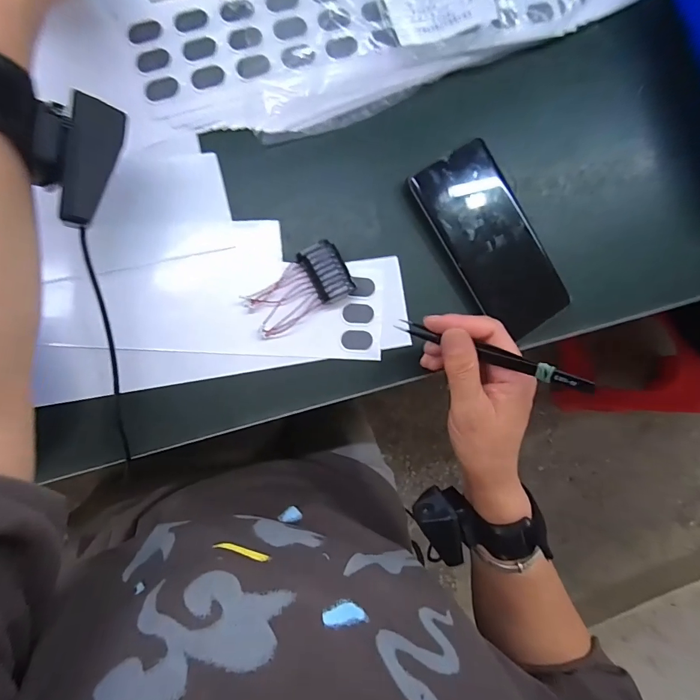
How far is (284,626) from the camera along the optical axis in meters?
0.212

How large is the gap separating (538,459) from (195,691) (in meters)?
1.126

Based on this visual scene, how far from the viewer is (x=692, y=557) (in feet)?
3.831

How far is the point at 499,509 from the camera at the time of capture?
28.9 centimetres

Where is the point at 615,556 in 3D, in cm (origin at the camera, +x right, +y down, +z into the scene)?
(75.4, 58.7, 113.7)

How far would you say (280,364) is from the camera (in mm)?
314

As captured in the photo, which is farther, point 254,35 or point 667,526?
point 667,526

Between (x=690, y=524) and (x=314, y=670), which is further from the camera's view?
(x=690, y=524)

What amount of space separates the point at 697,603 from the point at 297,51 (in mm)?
1573

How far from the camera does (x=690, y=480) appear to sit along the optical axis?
119.6cm

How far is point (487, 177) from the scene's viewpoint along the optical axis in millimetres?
323

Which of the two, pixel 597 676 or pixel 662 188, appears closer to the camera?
pixel 597 676

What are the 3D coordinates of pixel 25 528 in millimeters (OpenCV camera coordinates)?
(-137, 75, 169)

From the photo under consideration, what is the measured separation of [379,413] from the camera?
1050 mm

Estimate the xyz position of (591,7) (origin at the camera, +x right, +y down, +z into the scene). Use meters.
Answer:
(0.206, -0.292, 0.342)

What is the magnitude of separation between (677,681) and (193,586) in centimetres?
115.4

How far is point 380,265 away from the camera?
0.326m

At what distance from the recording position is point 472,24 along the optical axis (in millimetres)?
304

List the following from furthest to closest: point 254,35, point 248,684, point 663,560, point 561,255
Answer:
point 663,560, point 561,255, point 254,35, point 248,684

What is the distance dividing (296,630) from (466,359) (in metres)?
0.184

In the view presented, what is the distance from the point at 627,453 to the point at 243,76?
1247 millimetres

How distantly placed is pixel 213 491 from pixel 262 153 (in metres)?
0.316

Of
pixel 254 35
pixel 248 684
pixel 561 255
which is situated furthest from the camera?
pixel 561 255
